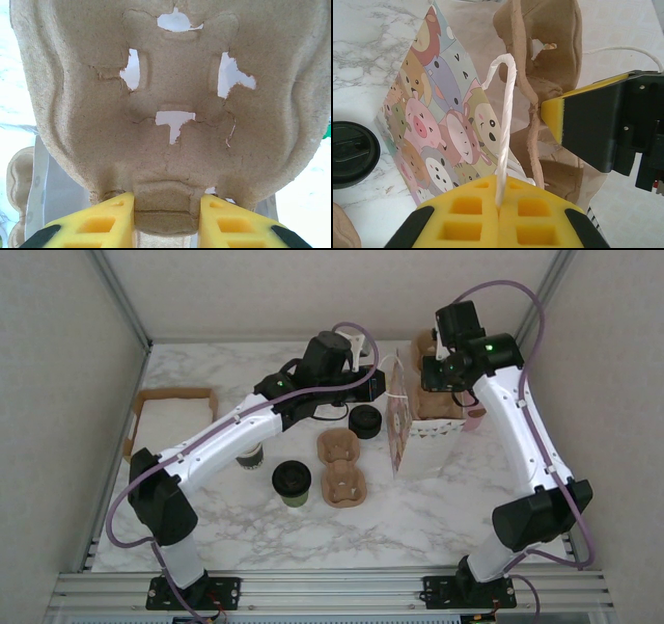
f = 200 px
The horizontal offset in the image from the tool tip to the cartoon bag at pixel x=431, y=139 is 7.6 centimetres to the left.
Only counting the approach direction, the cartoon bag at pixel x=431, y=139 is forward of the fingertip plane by 11.3 centimetres.
